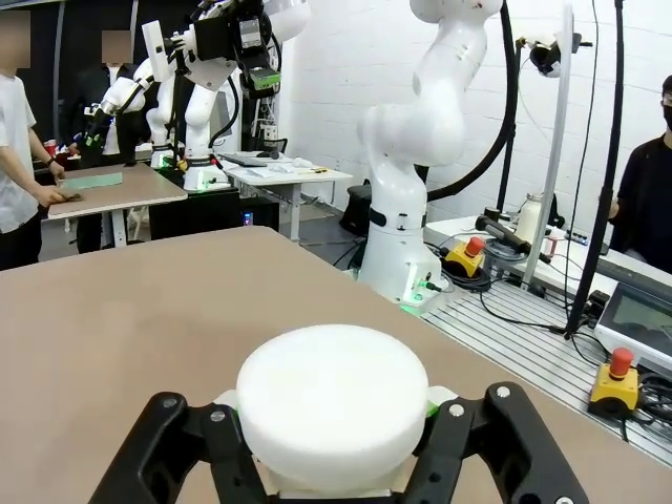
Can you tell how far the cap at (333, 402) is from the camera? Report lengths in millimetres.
104 mm

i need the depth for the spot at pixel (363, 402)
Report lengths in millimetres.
104 mm

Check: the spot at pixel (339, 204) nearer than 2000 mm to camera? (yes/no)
no

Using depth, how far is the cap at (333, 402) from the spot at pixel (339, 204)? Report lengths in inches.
164.0 in

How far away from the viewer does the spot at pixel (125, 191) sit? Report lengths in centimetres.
152.1 cm

